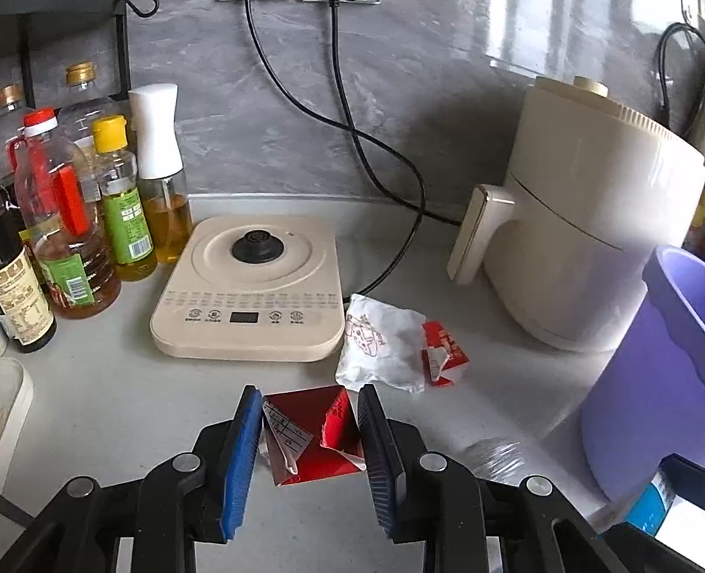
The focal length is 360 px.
Kindly provide the distance between the counter near <84, 399> and the point at <426, 131>. (in millimeters) No need to be exact. Reply in plain English.
Answer: I get 462 mm.
How much distance separates the camera from the hob near <248, 287>, in millimeters? No need to be exact. Reply in plain English.
Answer: Depth: 324 mm.
The point at <31, 423> — depth, in millimeters? No need to be exact. Reply in plain English.
Answer: It's about 193 mm away.
Between the point at <244, 378> and the hob near <248, 287>, what's the distance, in millimeters? No need to be exact. Reply in plain English.
Answer: About 89 mm apart.
